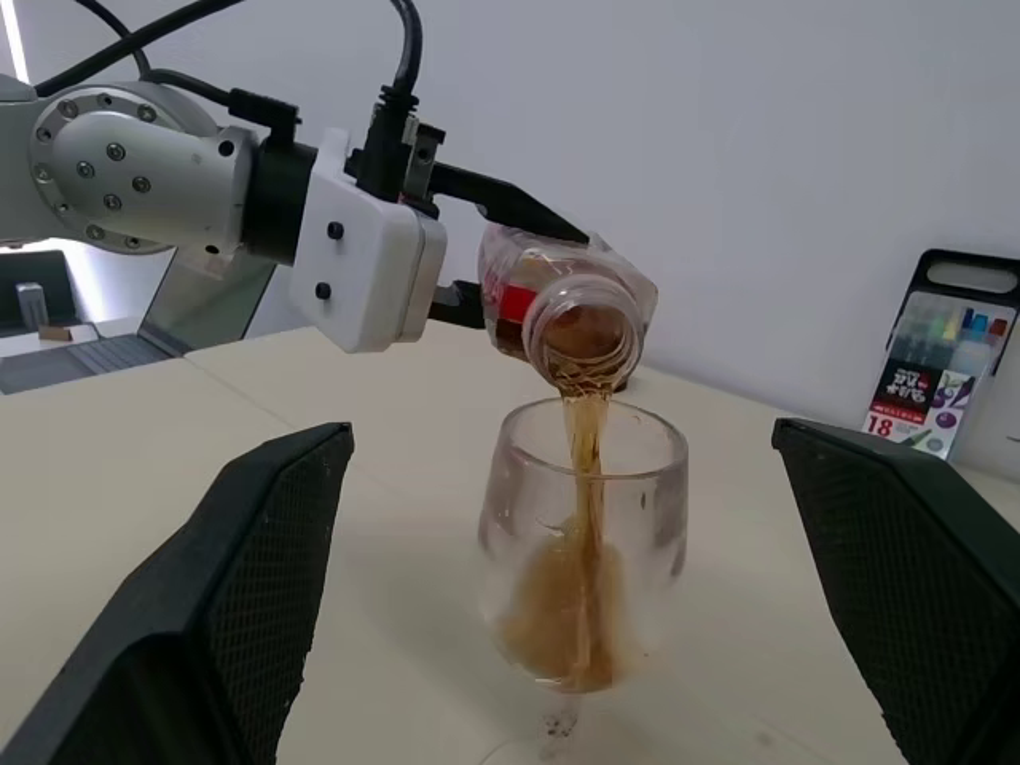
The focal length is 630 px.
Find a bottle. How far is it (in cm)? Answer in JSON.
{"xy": [568, 309], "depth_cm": 19.0}
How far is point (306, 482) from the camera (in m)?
0.080
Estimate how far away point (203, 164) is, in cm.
20.9
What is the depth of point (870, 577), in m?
0.076
